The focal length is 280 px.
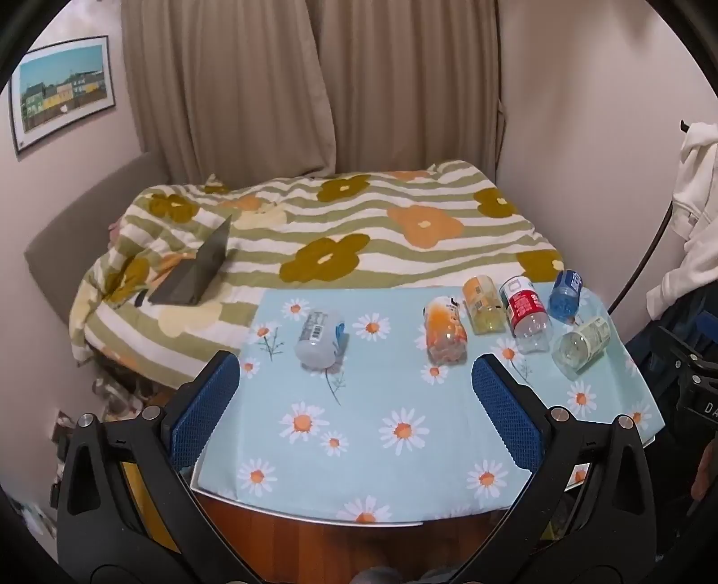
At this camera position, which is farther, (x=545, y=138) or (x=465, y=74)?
(x=465, y=74)

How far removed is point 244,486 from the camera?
25.3 cm

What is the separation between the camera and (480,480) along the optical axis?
243 mm

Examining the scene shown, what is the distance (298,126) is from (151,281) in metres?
1.069

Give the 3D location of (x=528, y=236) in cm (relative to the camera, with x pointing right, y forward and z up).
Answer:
(62.0, 85.7, 13.9)

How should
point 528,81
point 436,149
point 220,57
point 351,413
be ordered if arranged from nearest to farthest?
1. point 351,413
2. point 528,81
3. point 220,57
4. point 436,149

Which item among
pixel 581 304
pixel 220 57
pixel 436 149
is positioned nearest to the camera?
pixel 581 304

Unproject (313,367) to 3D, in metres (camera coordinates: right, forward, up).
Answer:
(-0.066, 0.400, -0.139)

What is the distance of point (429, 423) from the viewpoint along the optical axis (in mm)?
319

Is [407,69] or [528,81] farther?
[407,69]

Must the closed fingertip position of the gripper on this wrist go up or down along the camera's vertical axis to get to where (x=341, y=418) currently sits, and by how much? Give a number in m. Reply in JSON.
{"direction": "down", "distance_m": 0.156}

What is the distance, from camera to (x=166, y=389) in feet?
2.660

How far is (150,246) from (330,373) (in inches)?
40.45

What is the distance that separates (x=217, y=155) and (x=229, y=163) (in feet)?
0.326

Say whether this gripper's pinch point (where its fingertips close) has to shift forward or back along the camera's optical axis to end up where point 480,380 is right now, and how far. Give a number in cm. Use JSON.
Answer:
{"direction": "back", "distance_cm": 2.6}

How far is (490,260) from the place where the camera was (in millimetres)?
714

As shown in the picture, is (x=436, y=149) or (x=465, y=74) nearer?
(x=465, y=74)

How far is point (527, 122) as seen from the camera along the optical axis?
1009 mm

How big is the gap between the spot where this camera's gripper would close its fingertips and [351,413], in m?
0.258

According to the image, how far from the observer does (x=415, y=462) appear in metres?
0.278

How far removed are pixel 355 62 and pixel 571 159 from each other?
1.157m

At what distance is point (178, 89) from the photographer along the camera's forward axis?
1.085 metres

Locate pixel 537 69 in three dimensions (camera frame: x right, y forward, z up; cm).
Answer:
(82.6, 78.7, 93.8)

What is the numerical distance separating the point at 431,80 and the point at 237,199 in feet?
4.140

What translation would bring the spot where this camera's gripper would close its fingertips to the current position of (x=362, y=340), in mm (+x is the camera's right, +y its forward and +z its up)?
(9, 303, -69)

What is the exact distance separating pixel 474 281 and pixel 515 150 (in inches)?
47.00

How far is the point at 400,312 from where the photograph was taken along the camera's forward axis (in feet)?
1.556
